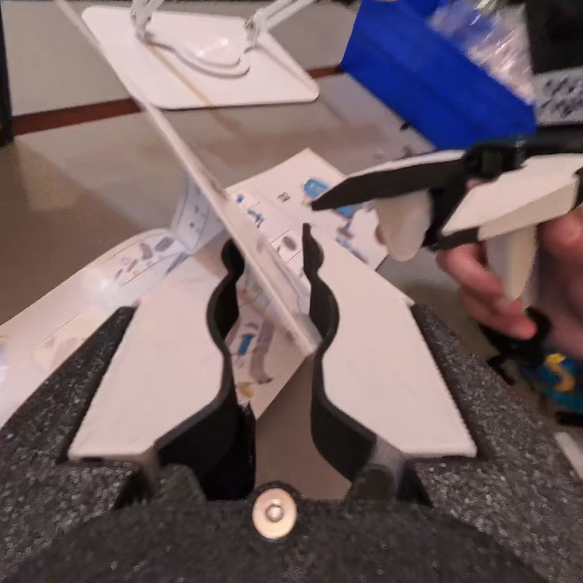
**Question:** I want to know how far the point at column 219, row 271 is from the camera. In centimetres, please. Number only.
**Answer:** 10.5

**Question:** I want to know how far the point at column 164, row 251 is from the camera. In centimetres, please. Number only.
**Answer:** 23.3

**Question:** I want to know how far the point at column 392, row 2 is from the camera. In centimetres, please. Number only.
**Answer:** 41.9

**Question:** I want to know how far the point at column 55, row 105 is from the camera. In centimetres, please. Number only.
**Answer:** 28.6

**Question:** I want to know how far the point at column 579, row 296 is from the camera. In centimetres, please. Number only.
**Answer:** 22.6

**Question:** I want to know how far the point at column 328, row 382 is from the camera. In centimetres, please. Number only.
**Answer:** 7.7

